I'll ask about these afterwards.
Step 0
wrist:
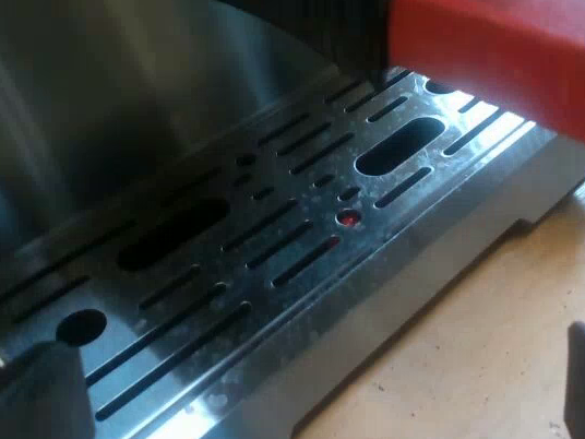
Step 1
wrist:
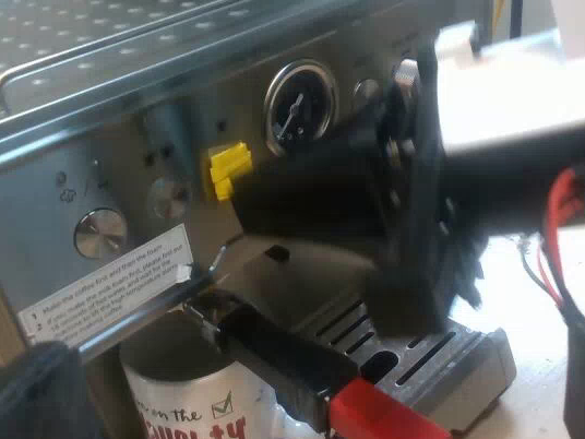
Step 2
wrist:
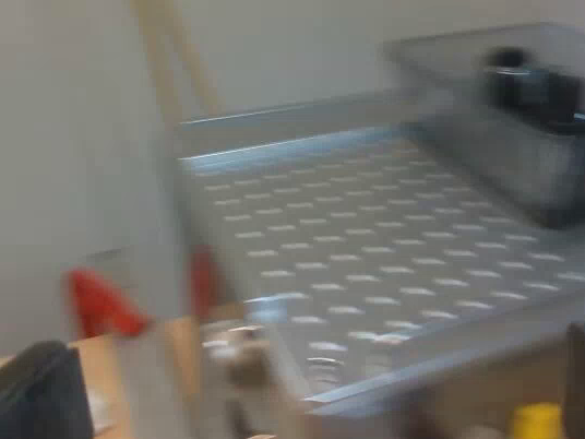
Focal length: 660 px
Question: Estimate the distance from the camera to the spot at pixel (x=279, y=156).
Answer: 40.7 cm.

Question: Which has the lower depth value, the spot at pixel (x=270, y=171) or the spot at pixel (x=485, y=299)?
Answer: The spot at pixel (x=485, y=299).

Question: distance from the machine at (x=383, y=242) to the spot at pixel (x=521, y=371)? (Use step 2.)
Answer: 8.8 cm.

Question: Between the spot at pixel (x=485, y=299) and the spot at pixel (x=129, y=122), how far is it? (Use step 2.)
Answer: 45.0 cm.

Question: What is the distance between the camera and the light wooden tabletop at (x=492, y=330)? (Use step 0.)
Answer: 29.7 cm.

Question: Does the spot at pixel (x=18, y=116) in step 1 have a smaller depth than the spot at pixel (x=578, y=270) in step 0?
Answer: Yes.

